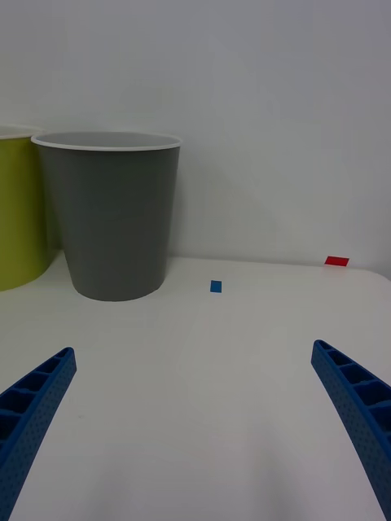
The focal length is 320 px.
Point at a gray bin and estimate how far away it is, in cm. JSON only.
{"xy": [119, 219], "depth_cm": 42.4}
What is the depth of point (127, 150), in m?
0.37
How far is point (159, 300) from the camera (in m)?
0.50
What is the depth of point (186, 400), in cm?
33.7
